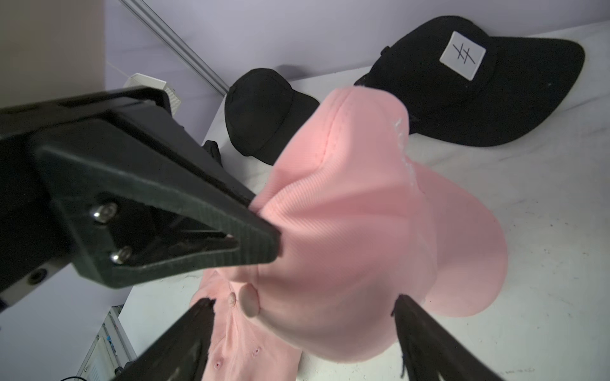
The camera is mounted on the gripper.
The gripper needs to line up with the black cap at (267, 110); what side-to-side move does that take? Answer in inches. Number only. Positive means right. -3.0
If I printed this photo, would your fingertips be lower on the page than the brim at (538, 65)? yes
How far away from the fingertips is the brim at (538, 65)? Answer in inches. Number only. 15.1
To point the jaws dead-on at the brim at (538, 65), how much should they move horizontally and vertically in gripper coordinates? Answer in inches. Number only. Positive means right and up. [+11.3, +3.7]
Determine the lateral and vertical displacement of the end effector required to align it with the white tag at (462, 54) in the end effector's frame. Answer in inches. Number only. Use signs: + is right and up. [+8.4, +4.2]
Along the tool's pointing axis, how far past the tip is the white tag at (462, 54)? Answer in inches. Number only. 10.5
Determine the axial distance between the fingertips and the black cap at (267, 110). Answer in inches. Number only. 16.5
